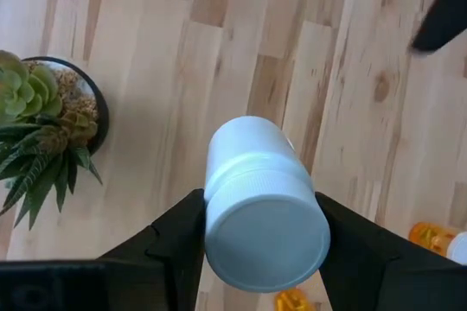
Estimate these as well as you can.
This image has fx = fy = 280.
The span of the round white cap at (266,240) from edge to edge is 1.3 inches.
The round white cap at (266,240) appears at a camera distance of 3.0 inches.
